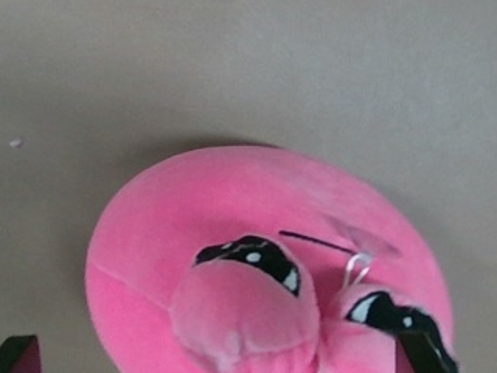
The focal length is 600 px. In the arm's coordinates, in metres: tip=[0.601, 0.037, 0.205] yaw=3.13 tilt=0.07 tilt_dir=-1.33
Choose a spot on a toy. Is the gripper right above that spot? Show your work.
Toy: at (257, 278)
Going straight down, the gripper lands at: (222, 323)
Gap right in the image ≈ 0.010 m
Gap up in the image ≈ 0.010 m
Image right, in the arm's axes = (cos(yaw), sin(yaw)) = (cos(3.13), sin(3.13)) = (-1.000, 0.012)
Image up, in the arm's axes = (-sin(yaw), cos(yaw)) = (-0.012, -1.000)
Move = gap right * image right + gap up * image up = 0.010 * (-1.000, 0.012) + 0.010 * (-0.012, -1.000) = (-0.010, -0.010) m
Goal = tip + move = (0.601, 0.037) + (-0.010, -0.010) = (0.591, 0.027) m
Length of the move = sqrt((-0.010)^2 + (-0.010)^2) = 0.014 m
Lined up (within 0.02 m)? 0.014 < 0.02, so yes
